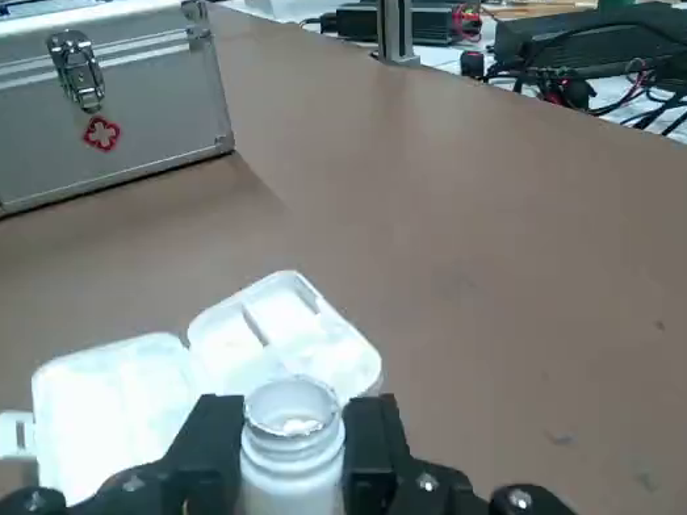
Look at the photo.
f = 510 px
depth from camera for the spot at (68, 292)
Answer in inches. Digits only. 14.0
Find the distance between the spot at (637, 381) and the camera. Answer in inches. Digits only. 9.9
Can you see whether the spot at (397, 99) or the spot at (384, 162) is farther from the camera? spot at (397, 99)
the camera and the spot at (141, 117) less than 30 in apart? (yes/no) yes
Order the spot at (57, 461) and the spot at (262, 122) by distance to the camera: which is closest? spot at (57, 461)
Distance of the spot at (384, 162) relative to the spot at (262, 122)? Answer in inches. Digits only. 7.9
